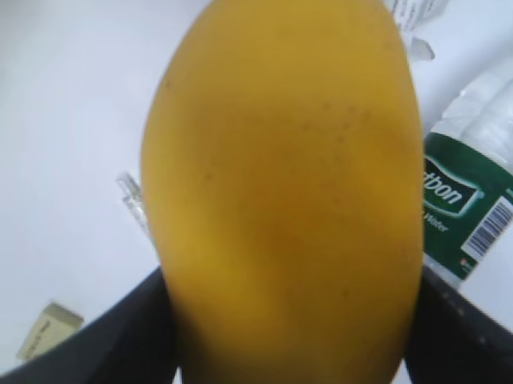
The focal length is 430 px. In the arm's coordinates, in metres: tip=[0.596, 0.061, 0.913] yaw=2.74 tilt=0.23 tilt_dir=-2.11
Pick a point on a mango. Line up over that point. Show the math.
Mango: pixel (282, 196)
Spot straight below the gripper: (290, 293)
Offset right in the picture ≈ -0.003 m
Offset up in the picture ≈ 0.036 m
Picture right, in the arm's axes = (cos(yaw), sin(yaw)) = (cos(2.74), sin(2.74)) = (-0.920, 0.391)
Picture up, in the arm's axes = (-sin(yaw), cos(yaw)) = (-0.391, -0.920)
Move = offset right × picture right + offset up × picture up = -0.003 × (-0.920, 0.391) + 0.036 × (-0.391, -0.920) = (-0.011, -0.034) m
New position = tip + move = (0.596, 0.061) + (-0.011, -0.034) = (0.585, 0.027) m
Length of the move = √((-0.011)² + (-0.034)²) = 0.036 m
Lined up to begin with (within 0.02 m)? 0.036 ≥ 0.02, so no
